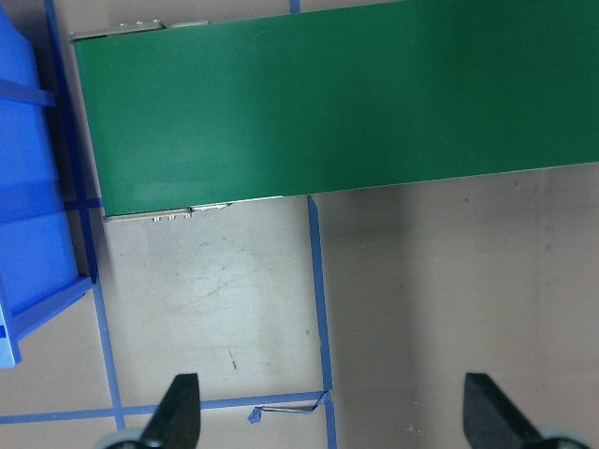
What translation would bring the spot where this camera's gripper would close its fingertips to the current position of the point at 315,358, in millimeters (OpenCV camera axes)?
(3, 89, 318)

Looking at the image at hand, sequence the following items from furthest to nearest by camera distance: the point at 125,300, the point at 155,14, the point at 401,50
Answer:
the point at 125,300 > the point at 155,14 > the point at 401,50

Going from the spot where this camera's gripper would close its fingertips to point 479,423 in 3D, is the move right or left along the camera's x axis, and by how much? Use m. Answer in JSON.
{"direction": "right", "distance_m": 0.042}

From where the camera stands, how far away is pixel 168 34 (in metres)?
0.359

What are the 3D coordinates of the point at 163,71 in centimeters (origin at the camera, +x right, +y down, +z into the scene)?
(-11.7, -13.0, 36.5)

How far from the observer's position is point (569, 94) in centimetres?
37.1

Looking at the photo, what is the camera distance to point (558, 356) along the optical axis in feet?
1.570

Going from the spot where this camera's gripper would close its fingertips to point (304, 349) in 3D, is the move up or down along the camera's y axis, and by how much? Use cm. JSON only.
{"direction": "down", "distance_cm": 7.8}

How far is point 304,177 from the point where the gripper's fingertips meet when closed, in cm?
24.0

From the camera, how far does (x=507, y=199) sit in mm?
450

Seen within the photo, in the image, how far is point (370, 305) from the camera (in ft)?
1.538

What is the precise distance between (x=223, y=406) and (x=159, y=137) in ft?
0.995

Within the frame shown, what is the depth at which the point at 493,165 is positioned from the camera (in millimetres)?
377

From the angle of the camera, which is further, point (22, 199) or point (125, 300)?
point (125, 300)

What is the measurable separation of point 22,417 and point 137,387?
13.8 centimetres

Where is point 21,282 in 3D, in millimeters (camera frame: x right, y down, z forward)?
(-236, 47, 364)

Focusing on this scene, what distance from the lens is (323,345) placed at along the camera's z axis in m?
0.476

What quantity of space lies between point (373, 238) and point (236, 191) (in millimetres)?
160

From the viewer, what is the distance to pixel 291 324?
472 millimetres

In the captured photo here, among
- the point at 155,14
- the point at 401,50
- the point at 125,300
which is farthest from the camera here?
the point at 125,300

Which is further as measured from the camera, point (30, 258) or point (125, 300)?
point (125, 300)

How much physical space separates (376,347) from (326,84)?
28.2 cm

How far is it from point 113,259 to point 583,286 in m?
0.504

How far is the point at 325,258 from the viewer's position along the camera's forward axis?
1.510ft

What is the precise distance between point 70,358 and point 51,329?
39 mm

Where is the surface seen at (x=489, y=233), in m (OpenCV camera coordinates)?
(0.196, 0.007, 0.456)
